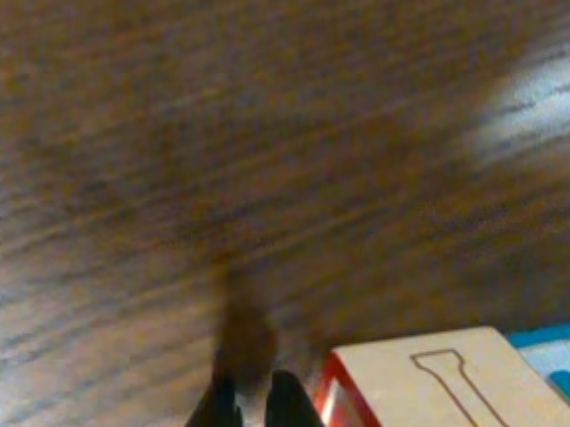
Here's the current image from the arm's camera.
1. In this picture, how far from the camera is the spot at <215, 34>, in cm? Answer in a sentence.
The depth at the spot at <215, 34> is 6.7cm.
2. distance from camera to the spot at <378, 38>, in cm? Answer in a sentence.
The depth at the spot at <378, 38> is 7.4cm.
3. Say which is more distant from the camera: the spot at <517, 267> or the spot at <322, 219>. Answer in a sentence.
Between the spot at <517, 267> and the spot at <322, 219>, the more distant from the lens is the spot at <517, 267>.
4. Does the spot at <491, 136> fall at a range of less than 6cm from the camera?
No
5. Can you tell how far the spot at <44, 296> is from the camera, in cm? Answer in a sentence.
The distance from the camera to the spot at <44, 296> is 7.7cm.
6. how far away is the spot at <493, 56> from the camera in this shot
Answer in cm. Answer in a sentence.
Looking through the camera, the spot at <493, 56> is about 8.2cm away.
